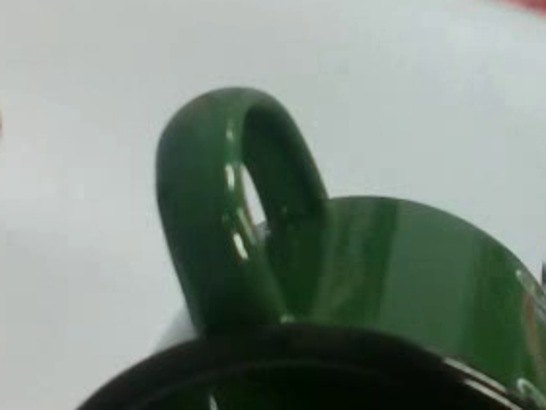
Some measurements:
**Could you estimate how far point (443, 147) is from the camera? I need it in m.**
0.669

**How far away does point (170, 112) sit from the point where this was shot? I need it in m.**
0.646

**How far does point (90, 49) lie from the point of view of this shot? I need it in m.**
0.662

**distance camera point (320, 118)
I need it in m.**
0.664

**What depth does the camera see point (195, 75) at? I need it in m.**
0.666

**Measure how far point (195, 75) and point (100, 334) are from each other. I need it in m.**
0.178

